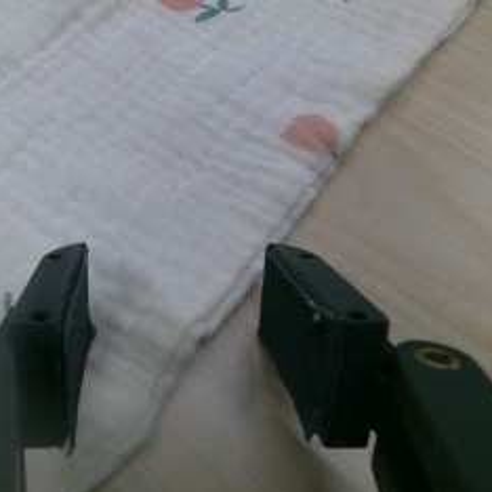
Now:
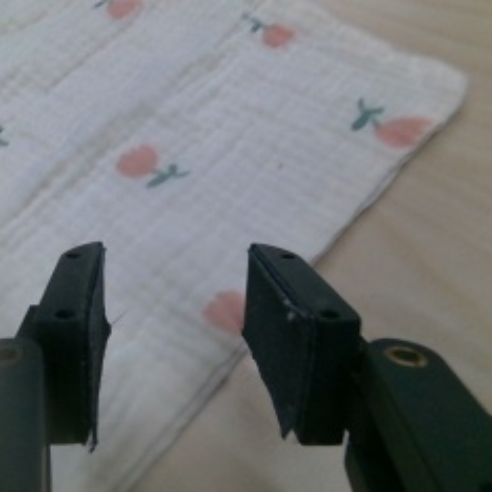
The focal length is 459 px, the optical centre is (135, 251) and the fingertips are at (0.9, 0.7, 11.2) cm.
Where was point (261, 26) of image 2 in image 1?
out of view
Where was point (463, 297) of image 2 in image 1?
out of view
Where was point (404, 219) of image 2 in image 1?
[426, 148]
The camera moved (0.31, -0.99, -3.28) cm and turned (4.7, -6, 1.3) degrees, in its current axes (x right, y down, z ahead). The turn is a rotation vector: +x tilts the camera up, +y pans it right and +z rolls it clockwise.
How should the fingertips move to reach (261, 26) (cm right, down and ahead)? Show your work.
Match in image 1: out of view, so can't triangulate
Estimated depth: about 21.5 cm
Right of the camera: about 5.9 cm
Down from the camera: about -10.7 cm
From the fingertips = (right, down, depth) - fingertips = (5.9, -10.7, 21.5) - (0.9, 0.7, 11.2) = (5.0, -11.4, 10.3) cm
Between the fingers? no
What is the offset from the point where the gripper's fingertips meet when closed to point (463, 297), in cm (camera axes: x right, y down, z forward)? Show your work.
Match in image 1: out of view, so can't triangulate
Estimated depth: about 13.6 cm
Right of the camera = (x - centre x) * depth / focal length = (463 - 135) * 13.6 / 459 = 9.7 cm
Down from the camera = (y - centre y) * depth / focal length = (297 - 251) * 13.6 / 459 = 1.4 cm
From the fingertips = (right, down, depth) - fingertips = (9.7, 1.4, 13.6) - (0.9, 0.7, 11.2) = (8.8, 0.7, 2.4) cm
Between the fingers? no
